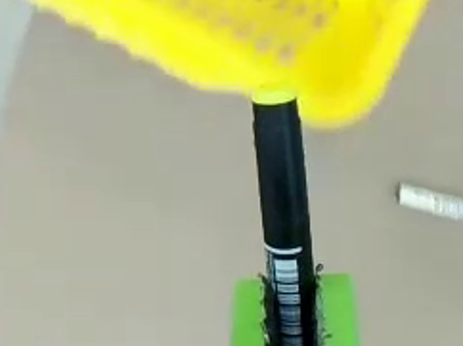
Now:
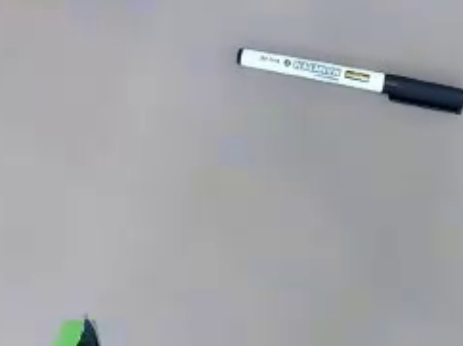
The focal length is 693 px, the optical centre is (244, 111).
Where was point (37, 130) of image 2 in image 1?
[223, 235]
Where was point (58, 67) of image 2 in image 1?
[245, 188]
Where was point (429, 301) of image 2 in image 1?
out of view
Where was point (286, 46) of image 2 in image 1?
[436, 188]
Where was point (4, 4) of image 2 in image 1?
[199, 133]
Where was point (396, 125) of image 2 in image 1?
out of view
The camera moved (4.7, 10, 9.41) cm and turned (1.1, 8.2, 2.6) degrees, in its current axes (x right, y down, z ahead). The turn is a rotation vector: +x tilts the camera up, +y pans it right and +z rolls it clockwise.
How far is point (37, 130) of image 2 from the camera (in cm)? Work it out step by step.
Same point in image 1: (223, 235)
Lens distortion: too large to triangulate
Depth by eye ≈ 44.3 cm
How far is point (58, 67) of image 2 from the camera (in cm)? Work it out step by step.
Same point in image 1: (245, 188)
Lens distortion: too large to triangulate
Depth by eye ≈ 43.2 cm
